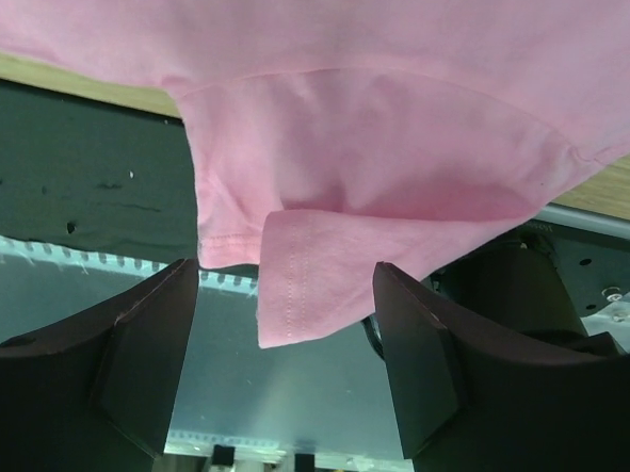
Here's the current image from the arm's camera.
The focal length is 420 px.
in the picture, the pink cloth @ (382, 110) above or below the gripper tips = Above.
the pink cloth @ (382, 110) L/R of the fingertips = Right.
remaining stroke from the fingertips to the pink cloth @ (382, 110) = 7.3 centimeters.
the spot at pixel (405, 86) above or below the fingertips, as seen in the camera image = Above.
